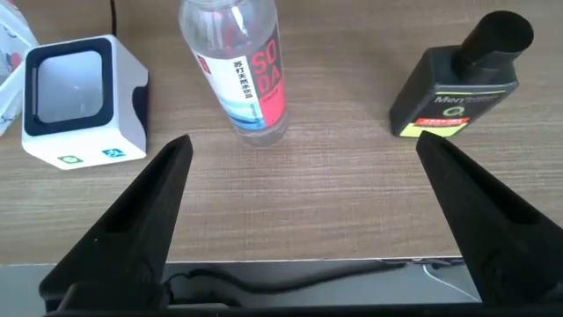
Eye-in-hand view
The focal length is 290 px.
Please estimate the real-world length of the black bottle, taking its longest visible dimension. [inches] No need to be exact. 5 inches
